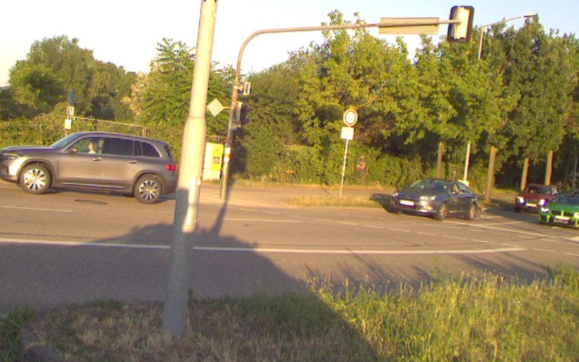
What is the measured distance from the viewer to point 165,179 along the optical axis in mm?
17544

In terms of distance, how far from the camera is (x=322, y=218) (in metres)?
20.2

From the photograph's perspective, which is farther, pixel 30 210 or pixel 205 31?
pixel 30 210

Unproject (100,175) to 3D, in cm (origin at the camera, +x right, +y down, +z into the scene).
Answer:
(-466, -14, 1667)

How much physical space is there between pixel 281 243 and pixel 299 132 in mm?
27580

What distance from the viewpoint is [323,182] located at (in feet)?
116

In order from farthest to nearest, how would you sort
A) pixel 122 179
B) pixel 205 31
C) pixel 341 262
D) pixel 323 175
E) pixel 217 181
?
pixel 323 175, pixel 217 181, pixel 122 179, pixel 341 262, pixel 205 31

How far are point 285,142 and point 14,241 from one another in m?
31.8

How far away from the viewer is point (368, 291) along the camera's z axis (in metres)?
8.70

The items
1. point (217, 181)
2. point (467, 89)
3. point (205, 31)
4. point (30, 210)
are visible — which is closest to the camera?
point (205, 31)

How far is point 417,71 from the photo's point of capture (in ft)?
116

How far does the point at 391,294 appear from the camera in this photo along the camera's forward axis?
8.79 meters

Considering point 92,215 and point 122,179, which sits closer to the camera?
point 92,215

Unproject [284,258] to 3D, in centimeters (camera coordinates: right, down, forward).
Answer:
(-11, 114, 1078)

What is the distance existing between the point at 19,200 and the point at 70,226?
3.78 metres

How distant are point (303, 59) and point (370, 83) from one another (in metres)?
4.37

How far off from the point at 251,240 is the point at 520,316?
644cm

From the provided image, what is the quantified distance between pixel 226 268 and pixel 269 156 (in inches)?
951

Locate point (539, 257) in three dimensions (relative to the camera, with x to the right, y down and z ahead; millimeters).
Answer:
(5492, 1613, 16163)

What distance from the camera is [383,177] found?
41.9 m

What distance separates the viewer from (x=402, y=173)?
4293 centimetres

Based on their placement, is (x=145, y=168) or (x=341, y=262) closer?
(x=341, y=262)

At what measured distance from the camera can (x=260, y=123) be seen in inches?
1283
